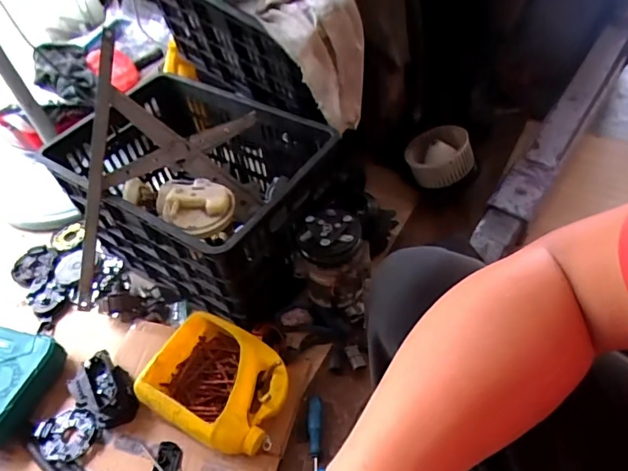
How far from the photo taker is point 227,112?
1.032 metres

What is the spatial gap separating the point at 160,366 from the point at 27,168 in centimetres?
76.7

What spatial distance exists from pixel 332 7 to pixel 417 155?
0.407 m

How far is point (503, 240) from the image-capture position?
0.957m

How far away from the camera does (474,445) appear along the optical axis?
10.21 inches

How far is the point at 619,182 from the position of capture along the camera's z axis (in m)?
1.250

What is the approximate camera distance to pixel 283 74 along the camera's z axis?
964mm

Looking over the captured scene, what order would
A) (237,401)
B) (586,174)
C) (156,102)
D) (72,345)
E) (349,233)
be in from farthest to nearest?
(586,174)
(156,102)
(72,345)
(349,233)
(237,401)

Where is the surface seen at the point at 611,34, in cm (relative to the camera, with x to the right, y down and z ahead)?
(87.6, -59.2, 136.5)

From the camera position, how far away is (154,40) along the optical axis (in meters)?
1.412

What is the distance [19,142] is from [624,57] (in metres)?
1.726

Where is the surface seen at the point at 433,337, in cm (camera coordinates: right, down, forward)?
(7.3, 6.3, 28.8)

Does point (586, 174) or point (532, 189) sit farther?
point (586, 174)

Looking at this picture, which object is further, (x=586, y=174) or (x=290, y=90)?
(x=586, y=174)

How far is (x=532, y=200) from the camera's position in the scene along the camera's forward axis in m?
1.000

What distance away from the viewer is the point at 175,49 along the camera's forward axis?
3.881ft

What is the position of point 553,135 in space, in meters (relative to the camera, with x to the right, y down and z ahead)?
(0.589, -0.245, 1.144)

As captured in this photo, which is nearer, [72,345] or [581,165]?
[72,345]

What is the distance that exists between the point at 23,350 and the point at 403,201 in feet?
2.671

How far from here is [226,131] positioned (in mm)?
902

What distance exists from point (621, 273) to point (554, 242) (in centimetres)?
5.4

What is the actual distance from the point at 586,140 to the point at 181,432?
1278 millimetres

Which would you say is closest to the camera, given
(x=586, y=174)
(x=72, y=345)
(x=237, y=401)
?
(x=237, y=401)
